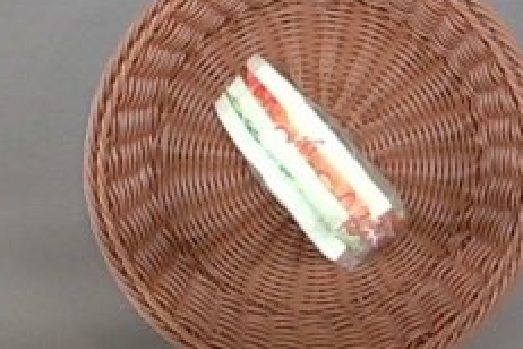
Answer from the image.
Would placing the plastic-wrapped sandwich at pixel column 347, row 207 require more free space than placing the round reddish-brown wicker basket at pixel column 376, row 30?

no

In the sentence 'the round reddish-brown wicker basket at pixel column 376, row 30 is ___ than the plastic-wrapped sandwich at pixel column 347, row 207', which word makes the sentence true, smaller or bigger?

bigger

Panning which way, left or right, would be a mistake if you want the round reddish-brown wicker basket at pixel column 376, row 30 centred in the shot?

left

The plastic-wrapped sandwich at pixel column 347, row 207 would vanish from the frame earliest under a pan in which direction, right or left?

left

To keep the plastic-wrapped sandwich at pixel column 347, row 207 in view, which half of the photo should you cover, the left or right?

left

